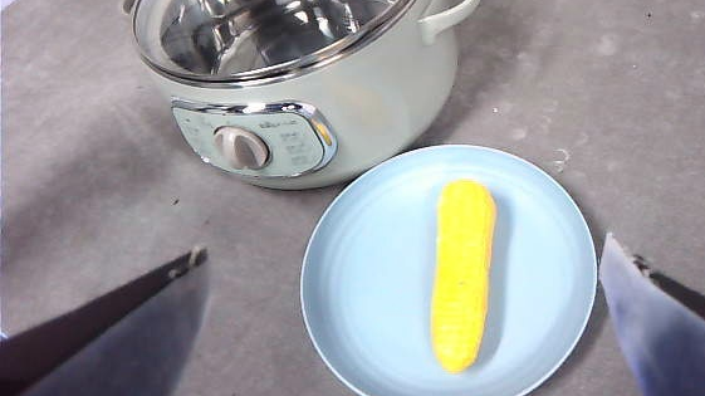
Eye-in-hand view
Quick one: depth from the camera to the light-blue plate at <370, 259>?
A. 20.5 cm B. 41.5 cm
B. 41.5 cm

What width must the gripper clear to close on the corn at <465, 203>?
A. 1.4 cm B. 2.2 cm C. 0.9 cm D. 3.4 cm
D. 3.4 cm

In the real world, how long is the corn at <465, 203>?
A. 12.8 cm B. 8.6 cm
A. 12.8 cm

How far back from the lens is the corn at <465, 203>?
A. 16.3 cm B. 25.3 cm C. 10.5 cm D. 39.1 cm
D. 39.1 cm

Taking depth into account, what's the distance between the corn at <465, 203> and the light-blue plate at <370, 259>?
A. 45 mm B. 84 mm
B. 84 mm

